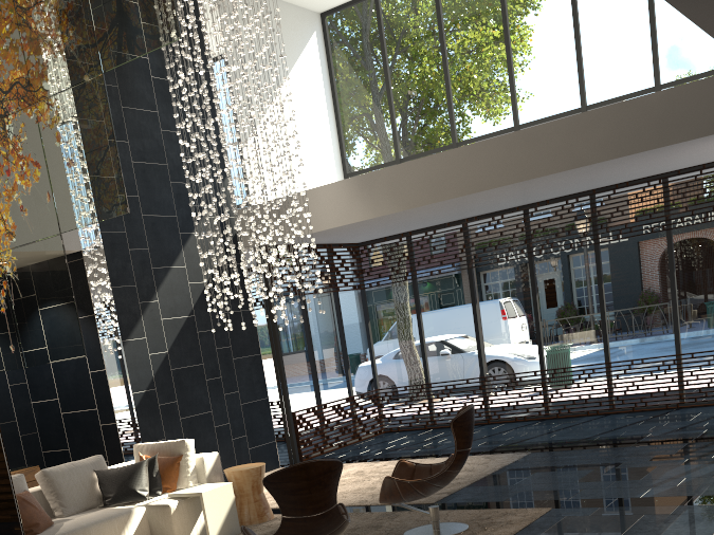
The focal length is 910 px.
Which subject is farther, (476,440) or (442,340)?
(442,340)

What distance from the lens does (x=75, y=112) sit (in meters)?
4.25

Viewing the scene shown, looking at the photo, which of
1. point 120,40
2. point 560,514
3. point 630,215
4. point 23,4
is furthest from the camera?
point 630,215

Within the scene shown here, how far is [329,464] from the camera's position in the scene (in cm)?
498

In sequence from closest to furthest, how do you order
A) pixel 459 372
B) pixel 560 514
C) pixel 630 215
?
pixel 560 514 < pixel 630 215 < pixel 459 372

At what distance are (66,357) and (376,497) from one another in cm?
468

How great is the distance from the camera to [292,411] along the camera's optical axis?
1198 centimetres

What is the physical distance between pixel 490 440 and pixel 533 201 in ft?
10.2

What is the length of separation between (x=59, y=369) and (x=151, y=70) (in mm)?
3474

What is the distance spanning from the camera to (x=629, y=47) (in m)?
11.9

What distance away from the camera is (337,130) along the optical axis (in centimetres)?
1405

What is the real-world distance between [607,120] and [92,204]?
21.8 feet

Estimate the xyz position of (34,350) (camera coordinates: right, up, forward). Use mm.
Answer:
(-1592, -390, 4500)

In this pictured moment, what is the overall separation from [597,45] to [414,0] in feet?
8.55

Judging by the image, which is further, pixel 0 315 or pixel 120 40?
pixel 0 315

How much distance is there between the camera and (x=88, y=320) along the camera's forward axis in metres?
9.50

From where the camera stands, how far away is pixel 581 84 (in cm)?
1222

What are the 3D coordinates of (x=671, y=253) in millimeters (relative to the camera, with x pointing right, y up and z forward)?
(3765, 125, 11624)

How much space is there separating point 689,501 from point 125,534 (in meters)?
4.39

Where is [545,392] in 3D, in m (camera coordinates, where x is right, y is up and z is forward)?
(2.54, -1.66, 12.42)

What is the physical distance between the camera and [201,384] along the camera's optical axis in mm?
10596

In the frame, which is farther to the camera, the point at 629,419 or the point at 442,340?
the point at 442,340

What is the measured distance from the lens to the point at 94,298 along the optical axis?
949 cm
